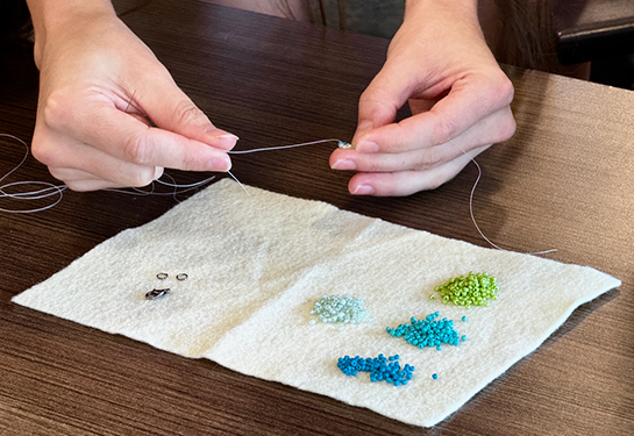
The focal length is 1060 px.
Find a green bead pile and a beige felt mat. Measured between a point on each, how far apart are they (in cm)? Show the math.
Green bead pile: at (469, 290), depth: about 58.1 cm
Beige felt mat: at (292, 273), depth: about 60.8 cm
Difference across the image: about 9.8 cm
Depth difference = 60.8 - 58.1 = 2.7 cm
Distance = sqrt(difference across the image^2 + depth difference^2) = sqrt(9.8^2 + 2.7^2) = 10.2 cm
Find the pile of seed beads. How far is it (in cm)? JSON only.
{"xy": [378, 369], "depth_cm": 53.7}
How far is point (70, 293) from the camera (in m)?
0.592
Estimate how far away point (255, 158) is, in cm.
72.5
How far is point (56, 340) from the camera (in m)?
0.562
